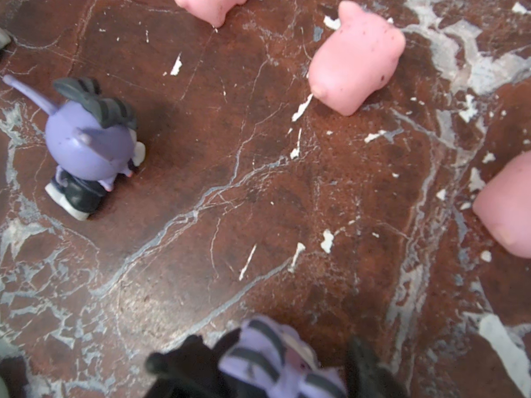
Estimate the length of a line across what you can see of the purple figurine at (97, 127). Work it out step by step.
True size ≈ 3.7 cm
Opposite edges: (47, 147), (134, 113)
Size in the image = √((134 − 47)² + (147 − 113)²) = 93 px
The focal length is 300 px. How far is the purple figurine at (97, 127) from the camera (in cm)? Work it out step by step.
Distance from the camera = focal length × true size ÷ size in the image = 300 × 3.7 ÷ 93 = 11.9 cm
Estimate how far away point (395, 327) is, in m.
0.118
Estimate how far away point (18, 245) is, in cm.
15.0
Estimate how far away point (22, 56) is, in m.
0.184
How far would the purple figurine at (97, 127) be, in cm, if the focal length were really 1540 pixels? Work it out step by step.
Distance from the camera = focal length × true size ÷ size in the image = 1540 × 3.7 ÷ 93 = 61.3 cm
